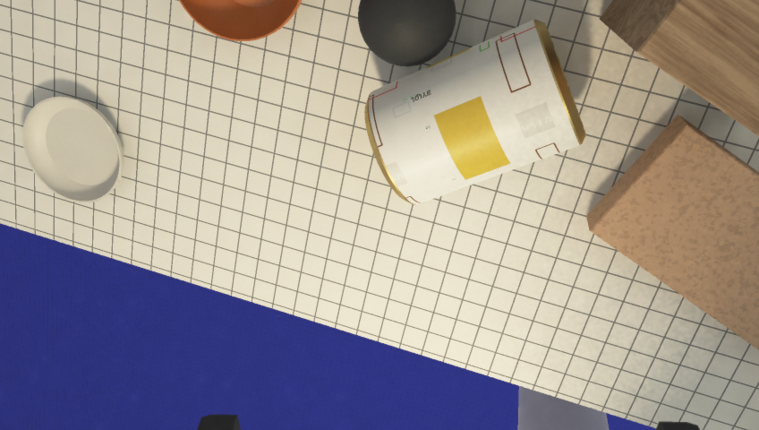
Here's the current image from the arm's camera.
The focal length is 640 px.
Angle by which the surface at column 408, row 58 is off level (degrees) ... 54
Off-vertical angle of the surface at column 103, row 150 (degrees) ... 90
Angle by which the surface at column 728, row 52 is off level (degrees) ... 0
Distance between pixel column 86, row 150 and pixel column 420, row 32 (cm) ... 28.1
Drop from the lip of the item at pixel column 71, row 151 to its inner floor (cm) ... 1.2
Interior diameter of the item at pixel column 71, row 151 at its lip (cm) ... 7.8
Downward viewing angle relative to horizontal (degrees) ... 65
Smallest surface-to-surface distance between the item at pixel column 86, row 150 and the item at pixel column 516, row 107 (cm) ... 19.6
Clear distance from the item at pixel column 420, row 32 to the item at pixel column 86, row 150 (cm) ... 20.2
